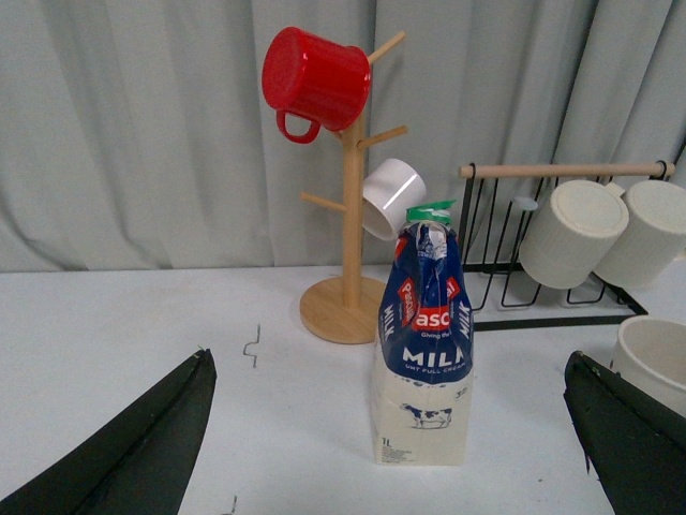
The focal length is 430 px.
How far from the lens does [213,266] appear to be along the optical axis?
0.609 meters

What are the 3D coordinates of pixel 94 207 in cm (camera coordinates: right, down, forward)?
(-31.4, -7.1, 53.7)

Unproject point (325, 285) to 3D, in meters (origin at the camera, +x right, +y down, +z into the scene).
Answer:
(-0.023, 0.028, 0.553)

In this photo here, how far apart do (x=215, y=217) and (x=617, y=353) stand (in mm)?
463

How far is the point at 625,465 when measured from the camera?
0.081 metres

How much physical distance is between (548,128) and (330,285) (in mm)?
333

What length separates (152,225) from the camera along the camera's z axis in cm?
56.1

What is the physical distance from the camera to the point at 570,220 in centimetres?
40.9

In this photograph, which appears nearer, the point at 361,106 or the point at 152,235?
the point at 361,106

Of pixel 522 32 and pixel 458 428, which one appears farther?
pixel 522 32

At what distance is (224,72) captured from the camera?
45.1 centimetres

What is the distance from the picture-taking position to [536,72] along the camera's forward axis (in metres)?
0.464

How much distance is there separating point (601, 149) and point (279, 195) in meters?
0.400

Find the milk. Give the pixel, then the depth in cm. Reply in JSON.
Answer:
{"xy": [423, 355], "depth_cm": 27.1}

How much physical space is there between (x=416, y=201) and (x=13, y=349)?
0.479 metres

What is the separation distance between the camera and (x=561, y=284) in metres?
0.468

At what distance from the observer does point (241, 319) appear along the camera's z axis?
1.698ft

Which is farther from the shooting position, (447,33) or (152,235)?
(152,235)
